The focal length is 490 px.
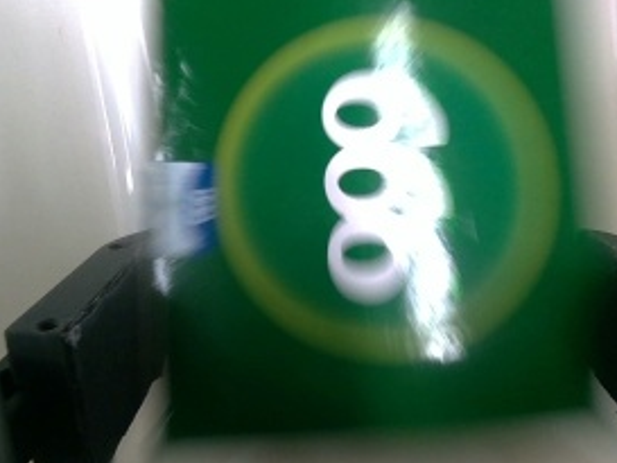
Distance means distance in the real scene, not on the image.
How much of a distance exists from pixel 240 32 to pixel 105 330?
5.0 cm

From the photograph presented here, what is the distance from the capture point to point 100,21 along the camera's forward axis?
171 mm

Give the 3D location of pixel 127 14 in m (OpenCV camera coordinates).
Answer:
(-0.063, -0.075, 0.172)

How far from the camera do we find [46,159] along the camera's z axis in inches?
6.84

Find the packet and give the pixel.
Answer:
(360, 184)

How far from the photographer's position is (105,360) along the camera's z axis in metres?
0.07

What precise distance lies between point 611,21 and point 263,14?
16.8cm

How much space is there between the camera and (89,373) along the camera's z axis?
69 mm

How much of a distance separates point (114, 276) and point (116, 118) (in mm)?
114

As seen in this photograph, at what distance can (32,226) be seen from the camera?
17.6cm

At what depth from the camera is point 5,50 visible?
0.557ft

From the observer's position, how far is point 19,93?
0.562ft

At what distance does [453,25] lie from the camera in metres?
0.08

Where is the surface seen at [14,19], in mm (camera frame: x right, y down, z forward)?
(-99, -72, 169)
